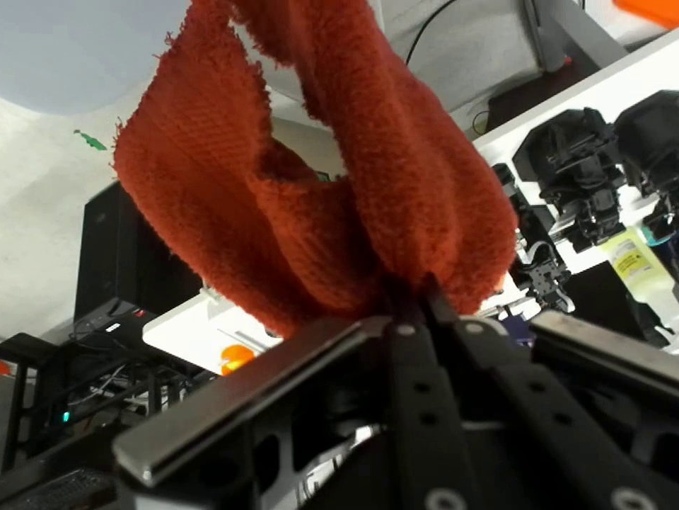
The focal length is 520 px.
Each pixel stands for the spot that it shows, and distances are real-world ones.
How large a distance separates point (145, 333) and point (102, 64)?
0.548m

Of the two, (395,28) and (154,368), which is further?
(154,368)

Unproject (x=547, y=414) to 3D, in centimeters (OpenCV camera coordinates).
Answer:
(3.5, 2.7, 8.9)

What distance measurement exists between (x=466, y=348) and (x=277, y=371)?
0.042 m

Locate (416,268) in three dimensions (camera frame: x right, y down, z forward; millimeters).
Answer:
(23, 4, 153)

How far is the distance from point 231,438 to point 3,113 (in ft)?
5.054

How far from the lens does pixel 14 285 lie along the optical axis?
181.6 centimetres

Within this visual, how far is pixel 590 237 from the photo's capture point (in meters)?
0.924

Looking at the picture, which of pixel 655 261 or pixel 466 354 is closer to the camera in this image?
pixel 466 354

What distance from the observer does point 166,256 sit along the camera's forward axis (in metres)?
1.463

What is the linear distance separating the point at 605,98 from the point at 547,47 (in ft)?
2.366

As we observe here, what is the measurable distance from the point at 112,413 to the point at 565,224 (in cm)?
189.2

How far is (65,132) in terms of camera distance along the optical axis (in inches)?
54.97

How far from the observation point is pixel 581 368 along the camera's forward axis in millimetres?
116

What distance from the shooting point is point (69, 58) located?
78.2 cm

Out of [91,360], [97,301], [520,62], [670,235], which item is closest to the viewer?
[670,235]

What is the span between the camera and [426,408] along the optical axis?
0.296 ft

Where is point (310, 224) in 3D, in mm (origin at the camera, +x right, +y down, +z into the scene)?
(-9, -9, 158)

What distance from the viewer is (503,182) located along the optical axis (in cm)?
88.2

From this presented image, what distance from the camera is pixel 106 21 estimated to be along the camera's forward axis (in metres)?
0.752

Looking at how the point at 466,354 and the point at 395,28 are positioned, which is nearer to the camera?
the point at 466,354

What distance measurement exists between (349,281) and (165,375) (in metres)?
1.586

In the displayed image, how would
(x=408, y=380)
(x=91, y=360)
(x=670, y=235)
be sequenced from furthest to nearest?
(x=91, y=360)
(x=670, y=235)
(x=408, y=380)
